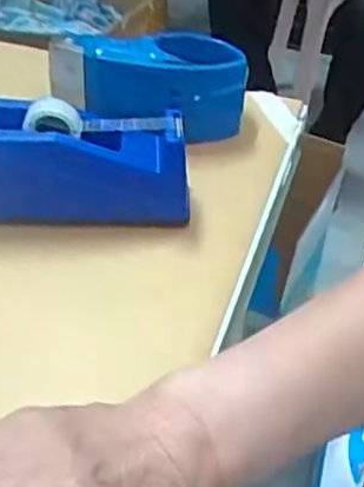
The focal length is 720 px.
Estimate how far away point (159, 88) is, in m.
0.568
